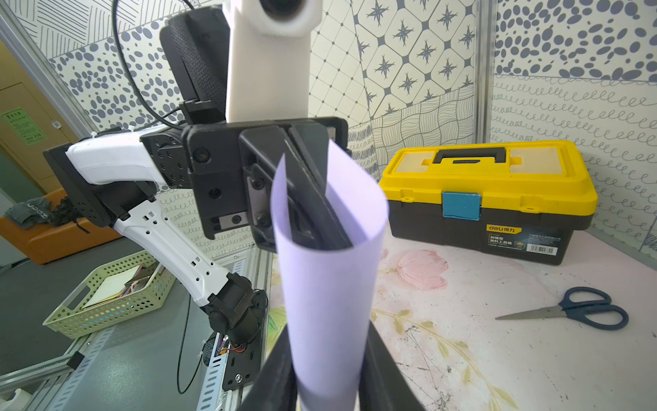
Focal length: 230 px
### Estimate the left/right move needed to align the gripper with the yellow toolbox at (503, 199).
right: 12.3 in

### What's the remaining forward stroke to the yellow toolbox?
12.0 in

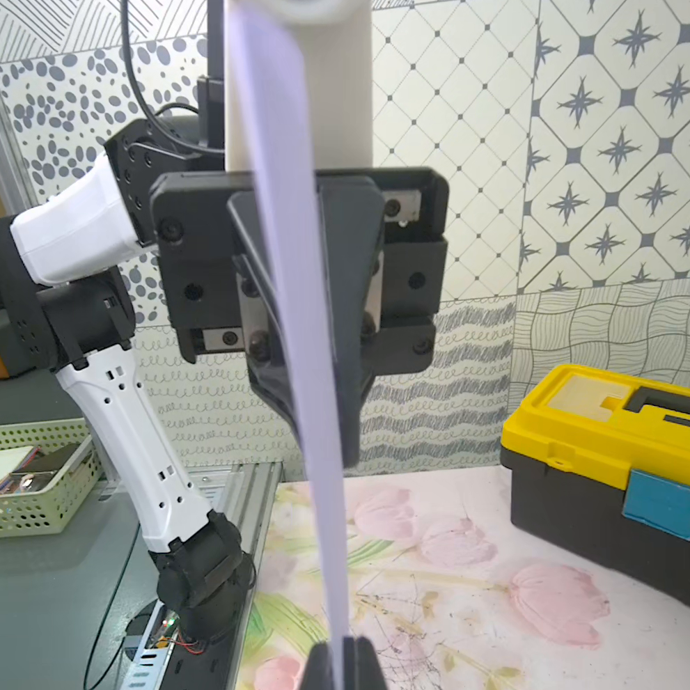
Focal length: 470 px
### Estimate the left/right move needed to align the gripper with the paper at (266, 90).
left: 0.3 in

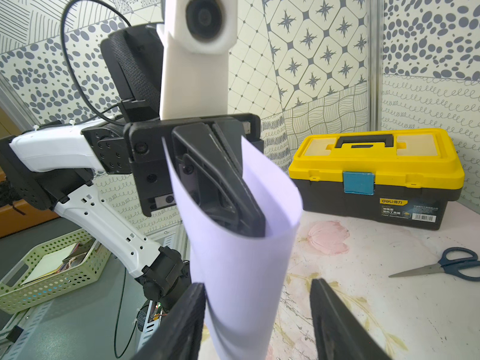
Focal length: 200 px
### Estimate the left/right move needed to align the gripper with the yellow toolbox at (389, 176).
right: 11.2 in

